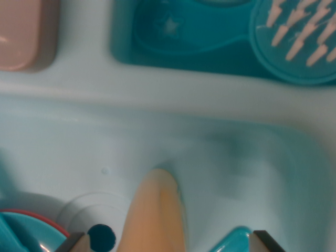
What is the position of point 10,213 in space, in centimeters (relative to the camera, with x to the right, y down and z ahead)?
(-8.7, 4.6, 17.7)

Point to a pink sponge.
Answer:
(21, 34)

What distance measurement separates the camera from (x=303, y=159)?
14.7 centimetres

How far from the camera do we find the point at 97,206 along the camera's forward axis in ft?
0.629

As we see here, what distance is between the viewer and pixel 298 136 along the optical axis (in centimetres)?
13.2

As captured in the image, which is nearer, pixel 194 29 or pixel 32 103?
pixel 194 29

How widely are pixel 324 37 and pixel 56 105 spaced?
139mm

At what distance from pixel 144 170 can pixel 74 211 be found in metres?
0.049

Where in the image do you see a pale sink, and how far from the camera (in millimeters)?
[220,158], 186 millimeters

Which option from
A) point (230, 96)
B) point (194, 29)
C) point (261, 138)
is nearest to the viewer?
point (230, 96)

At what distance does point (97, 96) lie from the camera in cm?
12.1

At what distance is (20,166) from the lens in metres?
0.189

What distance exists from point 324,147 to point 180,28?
83 mm

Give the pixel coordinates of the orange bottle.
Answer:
[154,210]

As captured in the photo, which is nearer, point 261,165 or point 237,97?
point 237,97

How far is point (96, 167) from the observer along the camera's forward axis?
188 millimetres

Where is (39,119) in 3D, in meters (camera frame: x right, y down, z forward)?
(-0.075, -0.006, 0.185)

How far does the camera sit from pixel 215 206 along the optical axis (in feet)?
0.618

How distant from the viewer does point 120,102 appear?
0.121 m

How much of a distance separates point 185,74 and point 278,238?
0.110 m
